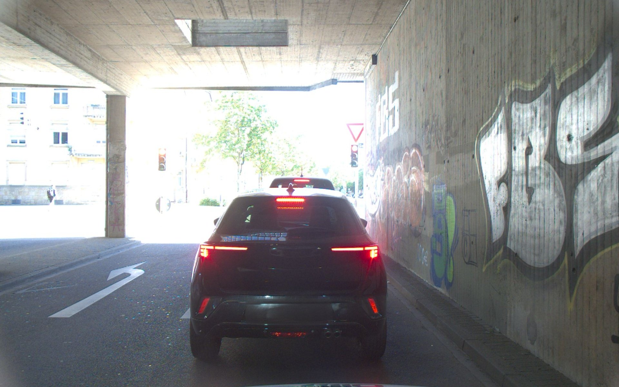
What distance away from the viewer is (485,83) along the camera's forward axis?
19.8ft

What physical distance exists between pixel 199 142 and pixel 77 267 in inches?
2167

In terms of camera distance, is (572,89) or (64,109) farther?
(64,109)

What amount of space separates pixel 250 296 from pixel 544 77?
10.3 feet

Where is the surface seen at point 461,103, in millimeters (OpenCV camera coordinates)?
(1945, -1103, 6911)

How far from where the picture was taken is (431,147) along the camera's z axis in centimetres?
833

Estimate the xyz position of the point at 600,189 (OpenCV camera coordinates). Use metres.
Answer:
(2.09, -0.01, 3.81)

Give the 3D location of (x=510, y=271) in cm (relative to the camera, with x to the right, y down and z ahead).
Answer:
(201, 80, 535)

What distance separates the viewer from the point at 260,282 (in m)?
4.36

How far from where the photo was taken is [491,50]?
5897mm

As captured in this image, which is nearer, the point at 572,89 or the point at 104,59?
the point at 572,89

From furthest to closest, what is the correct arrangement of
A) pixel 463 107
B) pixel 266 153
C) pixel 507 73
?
pixel 266 153 → pixel 463 107 → pixel 507 73

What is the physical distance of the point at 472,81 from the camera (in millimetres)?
6483

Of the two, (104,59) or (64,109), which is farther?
(64,109)

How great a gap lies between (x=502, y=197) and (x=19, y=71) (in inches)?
576

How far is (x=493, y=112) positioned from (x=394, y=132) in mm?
5658

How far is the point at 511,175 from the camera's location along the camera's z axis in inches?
208

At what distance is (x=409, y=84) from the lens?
9.90 metres

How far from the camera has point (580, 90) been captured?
4.04 meters

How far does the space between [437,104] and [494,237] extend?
2.83m

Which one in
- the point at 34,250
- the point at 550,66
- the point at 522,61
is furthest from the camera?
the point at 34,250

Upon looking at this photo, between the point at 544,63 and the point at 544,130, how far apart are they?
0.57 m

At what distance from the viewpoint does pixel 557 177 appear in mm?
4393
